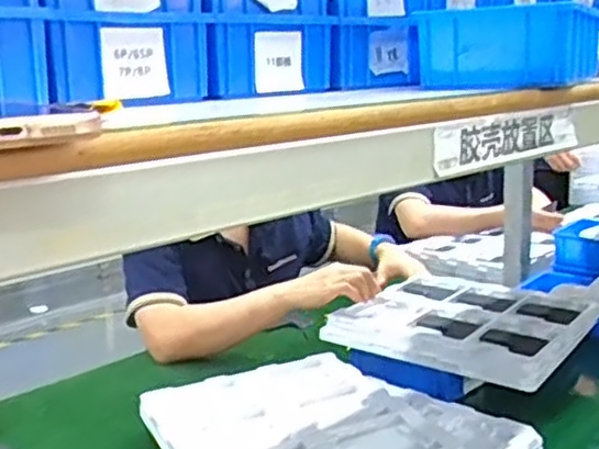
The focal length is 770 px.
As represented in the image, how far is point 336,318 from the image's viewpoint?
45.17 inches

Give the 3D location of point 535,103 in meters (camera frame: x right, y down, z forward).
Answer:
(0.188, -0.096, 0.612)

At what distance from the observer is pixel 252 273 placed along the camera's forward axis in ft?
4.75

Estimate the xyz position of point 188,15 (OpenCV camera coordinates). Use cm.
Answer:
(-8.1, -15.2, 56.7)

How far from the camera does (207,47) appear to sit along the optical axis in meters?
0.58

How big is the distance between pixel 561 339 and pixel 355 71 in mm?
547

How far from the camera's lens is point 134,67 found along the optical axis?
545 millimetres

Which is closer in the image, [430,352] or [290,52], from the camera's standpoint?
[290,52]

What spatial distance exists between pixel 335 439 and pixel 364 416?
0.225ft

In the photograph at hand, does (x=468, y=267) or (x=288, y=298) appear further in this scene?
(x=468, y=267)

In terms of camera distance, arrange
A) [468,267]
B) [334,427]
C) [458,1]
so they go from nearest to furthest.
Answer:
[458,1], [334,427], [468,267]

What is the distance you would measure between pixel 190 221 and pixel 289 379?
2.314 feet

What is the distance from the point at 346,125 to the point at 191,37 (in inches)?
6.89

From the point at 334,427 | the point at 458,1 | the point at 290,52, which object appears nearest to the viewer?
the point at 290,52

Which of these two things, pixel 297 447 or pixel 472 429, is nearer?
pixel 297 447

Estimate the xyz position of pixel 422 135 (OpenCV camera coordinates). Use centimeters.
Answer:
(8.1, -5.9, 51.0)

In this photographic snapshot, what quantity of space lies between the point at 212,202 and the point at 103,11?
0.19 m

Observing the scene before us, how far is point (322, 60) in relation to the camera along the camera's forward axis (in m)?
0.67

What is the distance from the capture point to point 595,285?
1.29 m

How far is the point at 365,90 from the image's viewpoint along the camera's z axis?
69.3cm

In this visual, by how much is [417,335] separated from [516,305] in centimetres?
18.9

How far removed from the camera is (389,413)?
3.074 feet

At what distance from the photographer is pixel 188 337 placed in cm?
122.6
